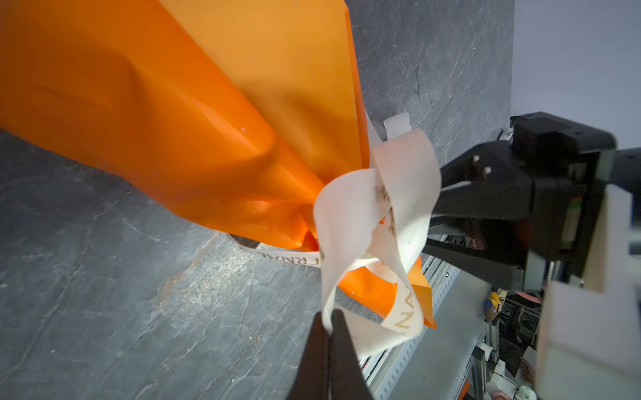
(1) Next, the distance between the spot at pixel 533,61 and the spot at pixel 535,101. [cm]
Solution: approx. 9.5 cm
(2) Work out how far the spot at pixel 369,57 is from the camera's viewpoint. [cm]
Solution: approx. 21.5 cm
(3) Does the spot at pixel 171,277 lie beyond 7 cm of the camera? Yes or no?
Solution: yes
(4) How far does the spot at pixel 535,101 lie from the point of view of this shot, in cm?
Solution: approx. 52.7 cm
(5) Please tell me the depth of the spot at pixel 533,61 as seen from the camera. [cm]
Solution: approx. 47.5 cm
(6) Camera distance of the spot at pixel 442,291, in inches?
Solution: approx. 17.2 in
